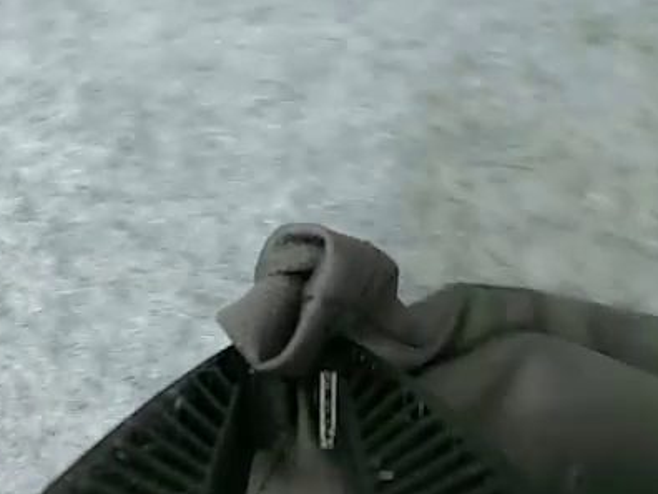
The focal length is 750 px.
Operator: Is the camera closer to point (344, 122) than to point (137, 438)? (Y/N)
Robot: N
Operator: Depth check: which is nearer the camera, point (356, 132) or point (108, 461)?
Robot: Point (108, 461) is nearer.
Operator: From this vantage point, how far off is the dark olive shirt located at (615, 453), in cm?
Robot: Depth: 17.4 centimetres.
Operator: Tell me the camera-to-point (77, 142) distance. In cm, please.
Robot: Maybe 18.1 centimetres.
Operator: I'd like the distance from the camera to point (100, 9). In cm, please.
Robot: Looks like 17.8 centimetres.
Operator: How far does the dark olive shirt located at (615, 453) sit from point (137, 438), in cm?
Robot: Just about 11.8 centimetres.
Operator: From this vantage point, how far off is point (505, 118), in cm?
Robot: Somewhere near 18.5 centimetres.
